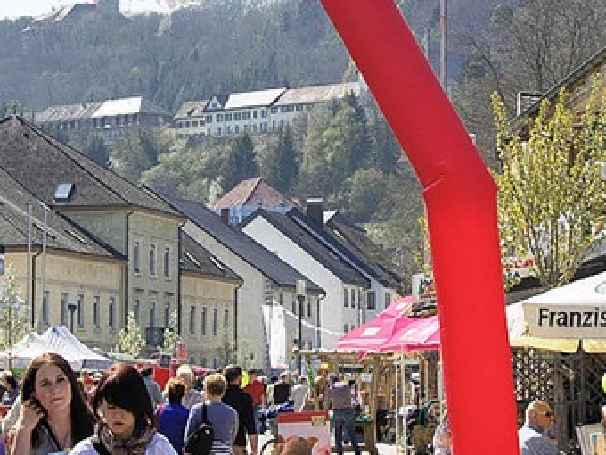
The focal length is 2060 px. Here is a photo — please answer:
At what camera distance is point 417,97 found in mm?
9540

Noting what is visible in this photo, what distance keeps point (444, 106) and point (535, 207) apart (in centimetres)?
2056

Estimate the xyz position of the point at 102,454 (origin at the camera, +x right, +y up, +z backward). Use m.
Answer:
(-0.78, -0.89, -8.02)

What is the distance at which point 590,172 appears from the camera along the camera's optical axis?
29.8 m

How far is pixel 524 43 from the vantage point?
2367 inches

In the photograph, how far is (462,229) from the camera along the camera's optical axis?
959 cm

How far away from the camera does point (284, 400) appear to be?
4629 centimetres

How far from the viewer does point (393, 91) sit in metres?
9.52

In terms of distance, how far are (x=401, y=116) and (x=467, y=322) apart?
3.27ft

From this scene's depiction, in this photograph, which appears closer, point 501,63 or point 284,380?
point 284,380

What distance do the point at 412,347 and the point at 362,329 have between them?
22.7 feet

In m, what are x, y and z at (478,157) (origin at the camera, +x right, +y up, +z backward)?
(0.82, 0.33, -9.69)

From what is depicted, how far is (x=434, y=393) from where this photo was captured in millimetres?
48094

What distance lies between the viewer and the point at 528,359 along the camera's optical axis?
3247cm

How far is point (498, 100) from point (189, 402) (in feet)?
21.6

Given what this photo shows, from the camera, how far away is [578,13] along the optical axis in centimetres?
6089

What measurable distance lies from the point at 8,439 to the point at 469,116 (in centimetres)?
5611

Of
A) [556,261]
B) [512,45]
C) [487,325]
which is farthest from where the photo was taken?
[512,45]

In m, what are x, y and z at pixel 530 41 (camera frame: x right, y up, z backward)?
(6.58, 5.37, -60.10)

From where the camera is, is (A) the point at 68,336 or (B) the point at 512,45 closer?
(A) the point at 68,336

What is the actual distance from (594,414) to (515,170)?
5268 millimetres

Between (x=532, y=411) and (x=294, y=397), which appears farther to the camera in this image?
(x=294, y=397)

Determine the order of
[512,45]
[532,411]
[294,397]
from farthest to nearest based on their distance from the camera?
[512,45] > [294,397] > [532,411]
